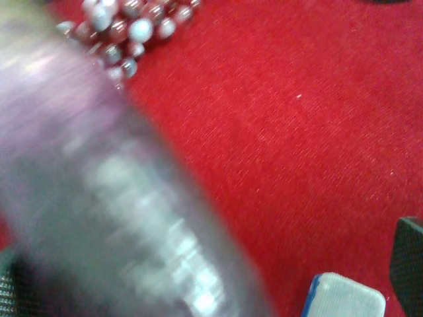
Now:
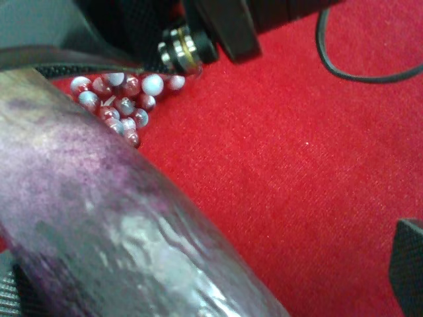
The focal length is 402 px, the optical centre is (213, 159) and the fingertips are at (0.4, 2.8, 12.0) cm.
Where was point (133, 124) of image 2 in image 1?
[121, 73]
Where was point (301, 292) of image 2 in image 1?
[290, 243]
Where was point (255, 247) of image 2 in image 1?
[245, 201]
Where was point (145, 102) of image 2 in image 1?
[132, 50]
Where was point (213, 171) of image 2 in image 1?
[203, 125]
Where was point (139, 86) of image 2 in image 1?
[126, 32]
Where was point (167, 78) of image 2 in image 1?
[156, 24]
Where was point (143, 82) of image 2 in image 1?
[131, 28]
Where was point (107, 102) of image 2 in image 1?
[93, 48]
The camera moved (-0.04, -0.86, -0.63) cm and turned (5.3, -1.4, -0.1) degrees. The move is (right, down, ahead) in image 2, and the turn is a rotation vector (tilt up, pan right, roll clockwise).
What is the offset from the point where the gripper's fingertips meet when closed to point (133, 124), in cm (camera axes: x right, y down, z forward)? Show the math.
Same point in image 1: (121, 73)
Lens distortion: small, but there's too little parallax to triangulate reliably
Depth by eye: about 34.6 cm
Right of the camera = (x - centre x) * depth / focal length = (133 - 213) * 34.6 / 402 = -6.9 cm
Down from the camera = (y - centre y) * depth / focal length = (124 - 159) * 34.6 / 402 = -3.0 cm
Offset = (right, down, depth) - fingertips = (-6.9, -3.0, 34.6) - (0.4, 2.8, 12.0) = (-7.3, -5.8, 22.6) cm
Between the fingers? no
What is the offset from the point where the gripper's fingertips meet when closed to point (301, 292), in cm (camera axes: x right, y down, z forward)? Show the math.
Same point in image 1: (290, 243)
Lens distortion: small
Without the rotation = (290, 243) rotated by (-5.3, 1.4, 0.1) degrees = (302, 283)
Parallax in y = 283 - 292 = -9 px, too small to triangulate
Depth by eye: about 34.1 cm
Right of the camera: about 7.3 cm
Down from the camera: about 11.2 cm
Offset = (right, down, depth) - fingertips = (7.3, 11.2, 34.1) - (0.4, 2.8, 12.0) = (6.9, 8.4, 22.1) cm
Between the fingers? no
